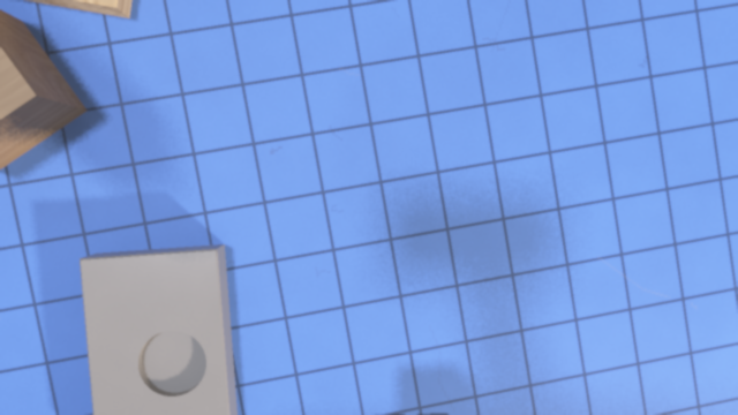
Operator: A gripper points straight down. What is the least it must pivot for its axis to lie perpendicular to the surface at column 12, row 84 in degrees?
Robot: 0°
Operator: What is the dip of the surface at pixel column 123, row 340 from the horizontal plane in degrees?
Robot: 0°
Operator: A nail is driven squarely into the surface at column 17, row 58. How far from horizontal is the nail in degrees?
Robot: 0°
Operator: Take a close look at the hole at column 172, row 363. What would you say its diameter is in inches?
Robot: 0.8 inches
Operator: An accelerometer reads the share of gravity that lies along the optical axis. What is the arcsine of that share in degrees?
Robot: 85°
